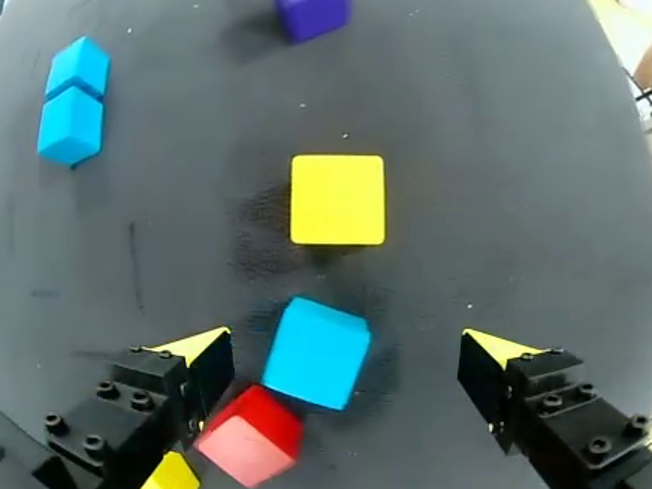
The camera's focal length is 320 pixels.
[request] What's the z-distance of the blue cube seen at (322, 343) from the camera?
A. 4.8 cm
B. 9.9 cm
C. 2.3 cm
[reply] B
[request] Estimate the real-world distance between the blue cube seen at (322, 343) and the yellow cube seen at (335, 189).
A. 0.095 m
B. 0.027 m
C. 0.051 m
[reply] C
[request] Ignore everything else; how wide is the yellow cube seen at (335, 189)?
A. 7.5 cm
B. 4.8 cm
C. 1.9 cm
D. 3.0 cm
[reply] D
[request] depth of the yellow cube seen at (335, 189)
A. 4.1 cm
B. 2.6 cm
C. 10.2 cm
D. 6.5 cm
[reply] C
